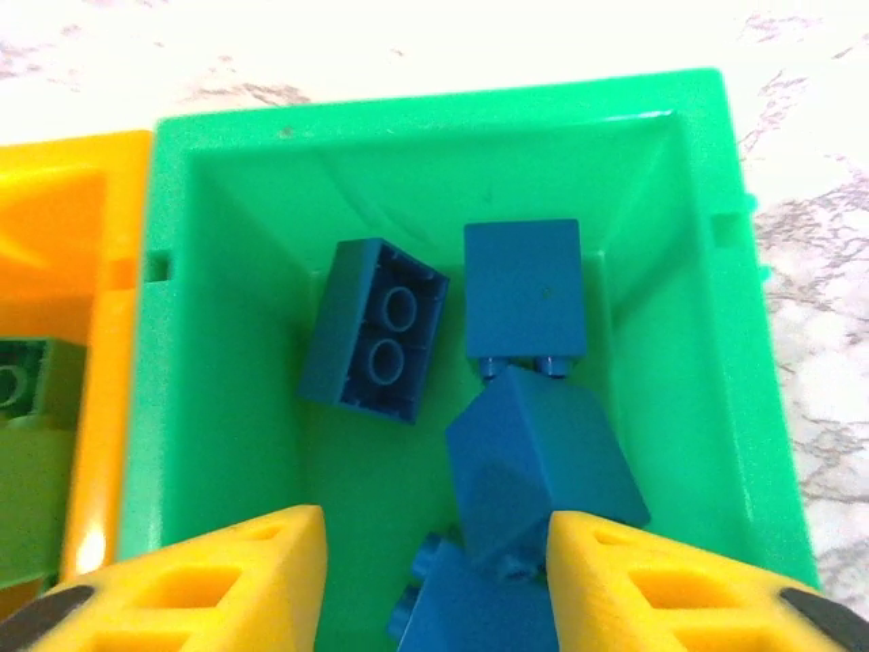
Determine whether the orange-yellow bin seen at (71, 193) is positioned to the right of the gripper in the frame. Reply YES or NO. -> NO
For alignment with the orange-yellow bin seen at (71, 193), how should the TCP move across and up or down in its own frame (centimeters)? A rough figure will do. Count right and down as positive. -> (-9, -5)
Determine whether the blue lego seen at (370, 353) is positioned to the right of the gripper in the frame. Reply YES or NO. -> NO
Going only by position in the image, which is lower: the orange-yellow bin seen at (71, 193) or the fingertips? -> the fingertips
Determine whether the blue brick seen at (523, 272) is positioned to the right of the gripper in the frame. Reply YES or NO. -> YES
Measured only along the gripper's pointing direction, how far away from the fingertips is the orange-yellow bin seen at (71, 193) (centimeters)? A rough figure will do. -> 6
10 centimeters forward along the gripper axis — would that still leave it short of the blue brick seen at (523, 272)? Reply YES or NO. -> NO
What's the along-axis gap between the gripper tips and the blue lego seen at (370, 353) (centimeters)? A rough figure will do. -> 6
